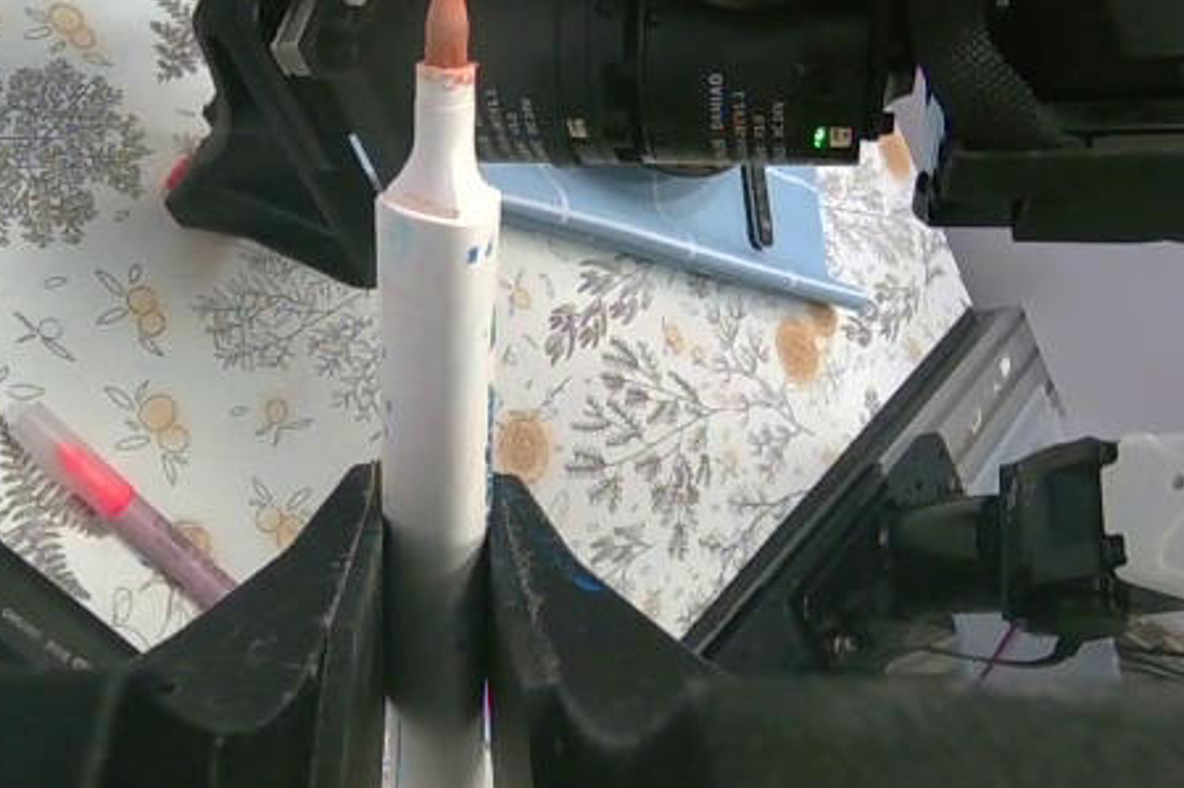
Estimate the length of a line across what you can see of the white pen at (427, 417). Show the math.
Actual size ≈ 1.1 cm
Endpoints: (386, 417), (491, 417)
Apparent size = 491 - 386 = 105 px
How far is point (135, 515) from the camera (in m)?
0.306
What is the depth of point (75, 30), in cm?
33.6
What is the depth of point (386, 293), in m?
0.104
